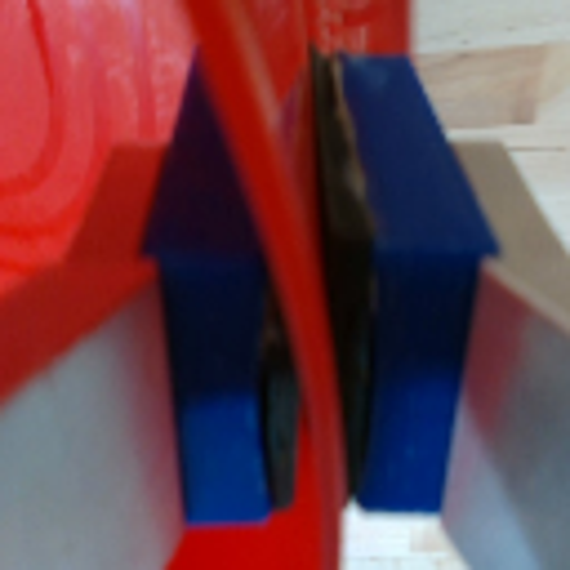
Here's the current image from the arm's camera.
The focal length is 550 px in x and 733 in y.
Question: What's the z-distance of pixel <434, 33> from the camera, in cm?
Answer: 28.8 cm.

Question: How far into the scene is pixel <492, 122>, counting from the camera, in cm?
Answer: 30.9 cm.

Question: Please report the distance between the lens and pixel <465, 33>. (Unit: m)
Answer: 0.287 m.

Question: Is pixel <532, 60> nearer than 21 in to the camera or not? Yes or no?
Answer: Yes.

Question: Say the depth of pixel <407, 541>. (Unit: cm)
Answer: 51.5 cm.

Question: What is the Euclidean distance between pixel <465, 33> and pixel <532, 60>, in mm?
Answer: 38 mm.

